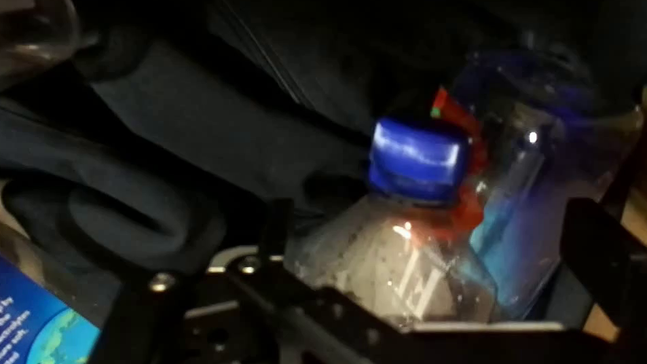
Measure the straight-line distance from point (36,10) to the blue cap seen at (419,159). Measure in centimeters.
12.5 cm
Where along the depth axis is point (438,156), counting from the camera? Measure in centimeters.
15.4 cm
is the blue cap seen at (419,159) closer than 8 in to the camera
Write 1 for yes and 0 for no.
1
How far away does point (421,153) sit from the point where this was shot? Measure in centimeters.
15.5 cm
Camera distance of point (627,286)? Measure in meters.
0.127 m
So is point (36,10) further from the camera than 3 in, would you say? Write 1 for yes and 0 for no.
1
